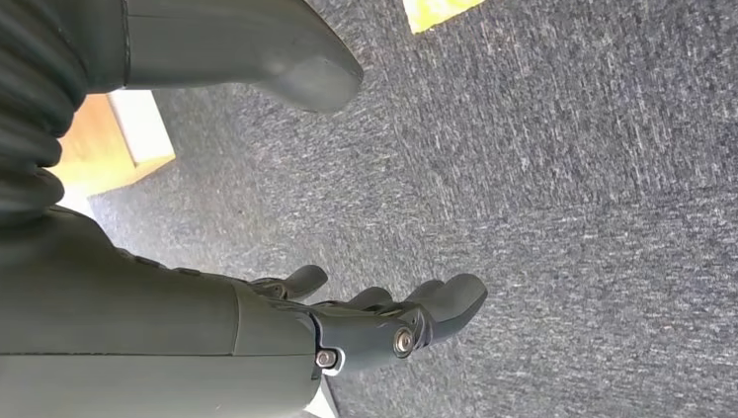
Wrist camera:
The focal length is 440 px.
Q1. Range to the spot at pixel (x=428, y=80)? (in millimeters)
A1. 690 millimeters

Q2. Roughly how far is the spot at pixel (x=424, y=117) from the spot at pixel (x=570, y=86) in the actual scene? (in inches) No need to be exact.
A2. 9 inches

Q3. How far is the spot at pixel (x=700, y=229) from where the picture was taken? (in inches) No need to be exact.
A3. 21 inches

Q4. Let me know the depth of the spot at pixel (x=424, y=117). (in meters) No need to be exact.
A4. 0.71 meters

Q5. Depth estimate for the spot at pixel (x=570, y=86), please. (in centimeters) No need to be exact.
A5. 57 centimeters

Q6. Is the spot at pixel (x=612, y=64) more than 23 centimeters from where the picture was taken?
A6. Yes

